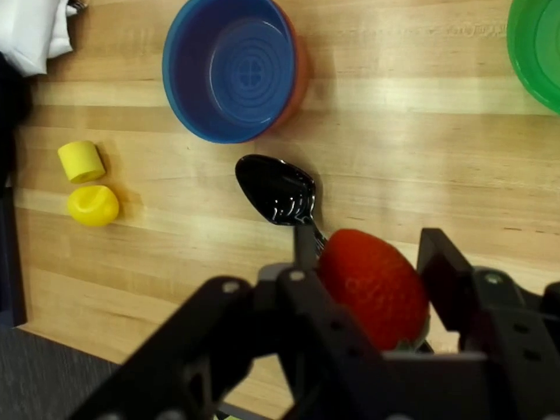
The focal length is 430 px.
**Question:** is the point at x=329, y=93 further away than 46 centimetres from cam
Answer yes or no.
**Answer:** no

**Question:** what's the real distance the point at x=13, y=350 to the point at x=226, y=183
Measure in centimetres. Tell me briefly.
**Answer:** distance from the point at x=13, y=350 to the point at x=226, y=183 is roughly 202.3 centimetres

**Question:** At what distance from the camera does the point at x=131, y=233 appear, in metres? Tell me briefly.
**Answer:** In camera coordinates, the point at x=131, y=233 has a depth of 0.484 metres.

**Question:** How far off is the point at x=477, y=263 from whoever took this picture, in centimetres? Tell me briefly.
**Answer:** The range from the camera to the point at x=477, y=263 is 32.9 centimetres.

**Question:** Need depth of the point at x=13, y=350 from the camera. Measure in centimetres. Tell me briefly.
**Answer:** The distance between the lens and the point at x=13, y=350 is 195.7 centimetres.

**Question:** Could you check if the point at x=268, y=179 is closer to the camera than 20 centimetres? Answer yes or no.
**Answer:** no

